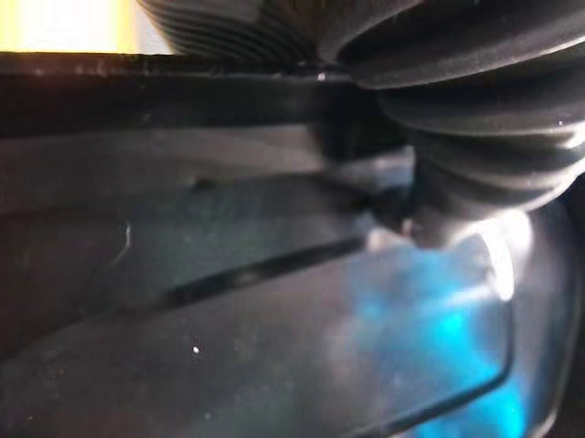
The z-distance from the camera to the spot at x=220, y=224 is 91 mm.
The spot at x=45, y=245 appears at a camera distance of 77 mm.
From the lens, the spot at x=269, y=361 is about 99 mm away.
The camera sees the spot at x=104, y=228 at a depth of 81 mm.
